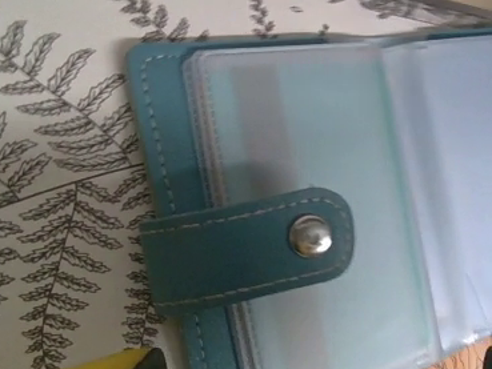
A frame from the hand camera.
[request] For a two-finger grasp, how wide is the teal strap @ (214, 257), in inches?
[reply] Approximately 0.8 in.
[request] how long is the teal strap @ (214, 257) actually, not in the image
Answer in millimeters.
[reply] Approximately 46 mm.
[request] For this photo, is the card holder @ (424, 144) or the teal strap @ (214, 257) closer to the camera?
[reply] The teal strap.
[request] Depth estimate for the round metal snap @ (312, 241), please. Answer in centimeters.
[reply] Approximately 11.6 cm.
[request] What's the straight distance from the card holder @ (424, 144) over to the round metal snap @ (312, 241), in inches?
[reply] Approximately 2.3 in.
